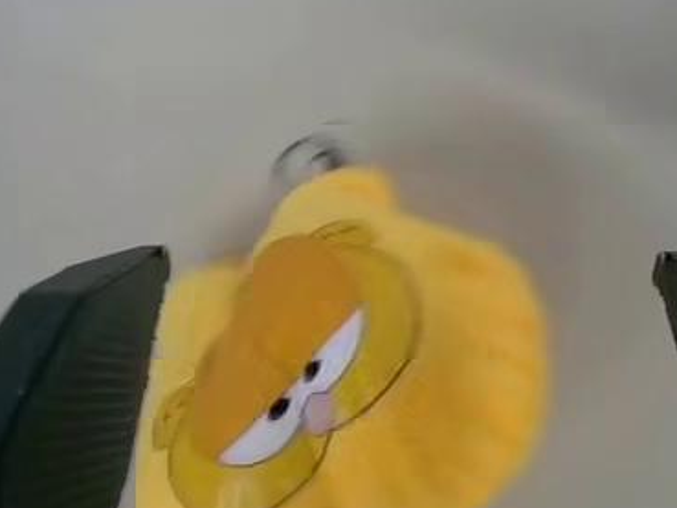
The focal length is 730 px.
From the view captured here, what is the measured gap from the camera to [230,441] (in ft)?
0.497

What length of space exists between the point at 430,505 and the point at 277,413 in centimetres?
3.6

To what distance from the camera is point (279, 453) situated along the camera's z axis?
0.150 metres

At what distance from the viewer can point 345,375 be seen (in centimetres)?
15.1

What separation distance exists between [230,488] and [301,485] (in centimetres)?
1.5

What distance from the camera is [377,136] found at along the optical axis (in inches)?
7.92

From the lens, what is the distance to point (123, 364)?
0.279 ft

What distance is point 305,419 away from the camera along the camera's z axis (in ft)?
0.494

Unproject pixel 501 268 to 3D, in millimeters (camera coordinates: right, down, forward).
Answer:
(36, 3, 158)

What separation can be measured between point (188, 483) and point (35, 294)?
88 millimetres

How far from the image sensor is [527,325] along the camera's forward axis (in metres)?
0.150

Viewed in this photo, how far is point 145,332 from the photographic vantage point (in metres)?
0.096

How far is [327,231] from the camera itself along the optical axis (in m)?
0.171

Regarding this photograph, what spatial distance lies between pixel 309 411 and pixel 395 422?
0.018m

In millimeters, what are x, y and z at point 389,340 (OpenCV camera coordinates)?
(11, 18, 151)

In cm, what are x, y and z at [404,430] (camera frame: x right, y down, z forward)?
(1.3, 3.5, 14.6)

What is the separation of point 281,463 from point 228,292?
0.045m

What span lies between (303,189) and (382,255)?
44 mm
